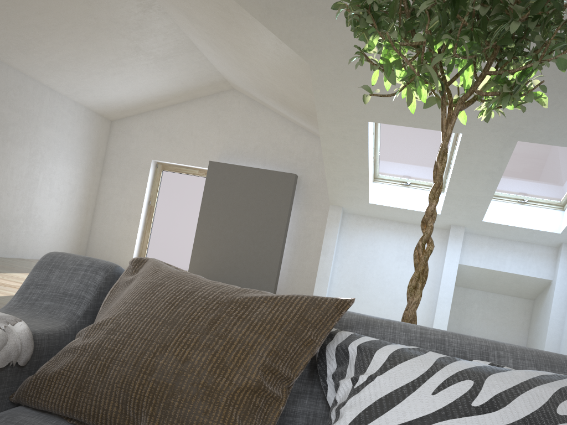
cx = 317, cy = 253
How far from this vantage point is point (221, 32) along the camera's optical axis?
19.2 ft

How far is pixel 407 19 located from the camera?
58.1 inches

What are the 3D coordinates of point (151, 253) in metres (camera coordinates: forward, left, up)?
(9.42, 3.17, -0.01)

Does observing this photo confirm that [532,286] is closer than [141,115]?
Yes

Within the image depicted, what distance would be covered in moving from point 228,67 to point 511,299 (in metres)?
5.83

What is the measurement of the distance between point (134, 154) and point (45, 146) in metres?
1.68

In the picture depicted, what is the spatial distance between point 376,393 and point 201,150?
8.88m

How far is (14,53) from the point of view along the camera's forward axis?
678 cm

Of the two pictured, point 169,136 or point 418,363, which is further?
point 169,136

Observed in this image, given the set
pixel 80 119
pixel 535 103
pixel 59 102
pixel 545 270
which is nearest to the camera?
pixel 535 103

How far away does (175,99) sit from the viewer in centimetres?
906

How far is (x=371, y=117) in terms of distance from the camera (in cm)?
553

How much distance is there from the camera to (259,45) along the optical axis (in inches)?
213

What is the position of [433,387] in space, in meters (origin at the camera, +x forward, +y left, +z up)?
(0.81, -0.19, -0.22)

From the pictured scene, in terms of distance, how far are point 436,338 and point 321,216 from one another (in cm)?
766

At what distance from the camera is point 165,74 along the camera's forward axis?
26.6 feet

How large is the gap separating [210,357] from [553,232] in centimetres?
691

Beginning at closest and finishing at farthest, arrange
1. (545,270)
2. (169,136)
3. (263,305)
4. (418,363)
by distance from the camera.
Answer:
(418,363), (263,305), (545,270), (169,136)

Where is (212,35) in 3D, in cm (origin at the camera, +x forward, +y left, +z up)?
(622, 132, 276)

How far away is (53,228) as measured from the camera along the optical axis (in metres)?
8.48

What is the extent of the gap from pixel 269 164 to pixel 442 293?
3852 mm

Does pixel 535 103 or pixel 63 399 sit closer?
pixel 63 399

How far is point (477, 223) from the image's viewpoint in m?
7.07
